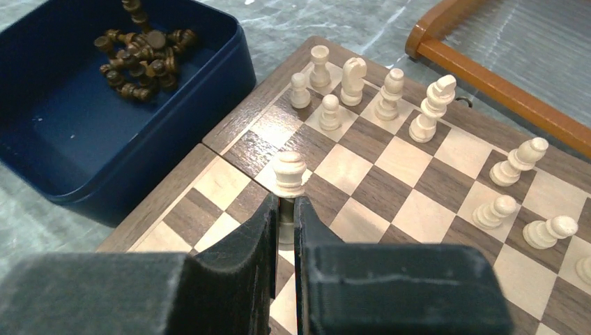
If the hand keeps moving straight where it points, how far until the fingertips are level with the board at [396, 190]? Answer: Approx. 3.7 centimeters.
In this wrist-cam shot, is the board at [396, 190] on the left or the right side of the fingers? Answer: Right.
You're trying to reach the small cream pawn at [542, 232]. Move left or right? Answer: Right.
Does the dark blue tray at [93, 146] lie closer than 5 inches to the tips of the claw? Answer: No.
